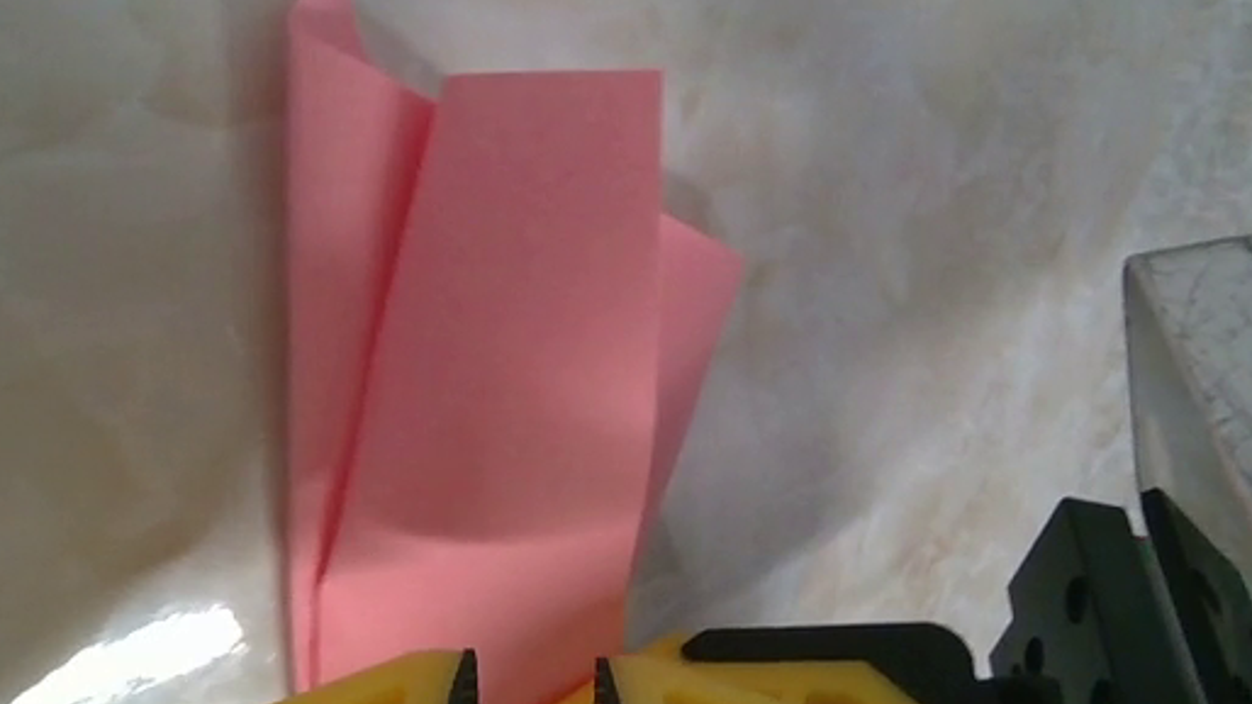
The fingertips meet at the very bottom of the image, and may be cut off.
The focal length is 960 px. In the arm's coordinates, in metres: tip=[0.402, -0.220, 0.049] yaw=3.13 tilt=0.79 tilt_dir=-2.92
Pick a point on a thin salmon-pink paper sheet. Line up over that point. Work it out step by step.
Thin salmon-pink paper sheet: pixel (505, 330)
Going straight down, the gripper lands at: (384, 598)
Error right in the image ≈ 0.012 m
Error up in the image ≈ 0.031 m
Image right, in the arm's axes = (cos(yaw), sin(yaw)) = (cos(3.13), sin(3.13)) = (-1.000, 0.012)
Image up, in the arm's axes = (-sin(yaw), cos(yaw)) = (-0.012, -1.000)
Move = error right · image right + error up · image up = 0.012 · (-1.000, 0.012) + 0.031 · (-0.012, -1.000) = (-0.012, -0.031) m
Target = tip + move = (0.402, -0.220) + (-0.012, -0.031) = (0.390, -0.251) m
Length of the move = √((-0.012)² + (-0.031)²) = 0.033 m
Lined up to begin with (within 0.02 m)? 0.033 ≥ 0.02, so no
